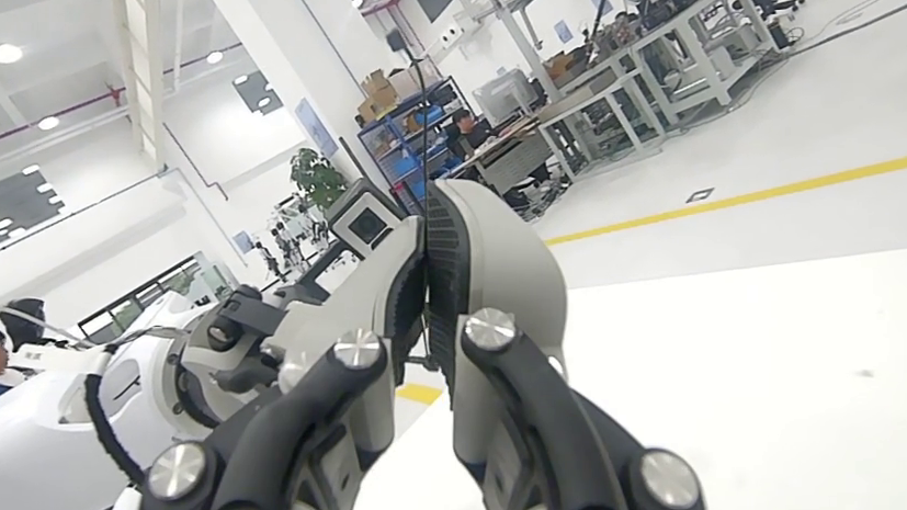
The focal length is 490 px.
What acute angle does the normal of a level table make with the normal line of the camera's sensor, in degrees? About 78 degrees.
